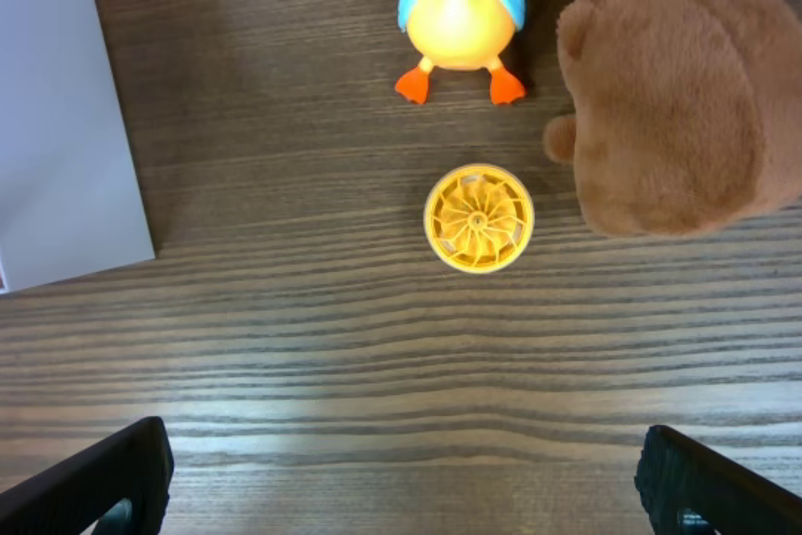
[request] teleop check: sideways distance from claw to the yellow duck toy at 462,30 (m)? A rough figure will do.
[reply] right: 0.02 meters
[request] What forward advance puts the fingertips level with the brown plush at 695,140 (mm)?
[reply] 93 millimeters
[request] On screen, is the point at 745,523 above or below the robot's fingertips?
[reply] below
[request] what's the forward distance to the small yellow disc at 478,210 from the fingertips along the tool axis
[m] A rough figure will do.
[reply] 0.14 meters
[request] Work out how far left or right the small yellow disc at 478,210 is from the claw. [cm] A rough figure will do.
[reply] right: 3 centimeters
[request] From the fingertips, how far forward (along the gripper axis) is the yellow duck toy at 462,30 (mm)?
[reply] 149 millimeters
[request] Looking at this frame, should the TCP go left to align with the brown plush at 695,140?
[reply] no
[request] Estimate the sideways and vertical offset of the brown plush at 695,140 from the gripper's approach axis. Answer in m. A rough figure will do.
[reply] right: 0.09 meters and up: 0.04 meters
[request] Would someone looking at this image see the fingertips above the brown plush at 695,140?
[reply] no
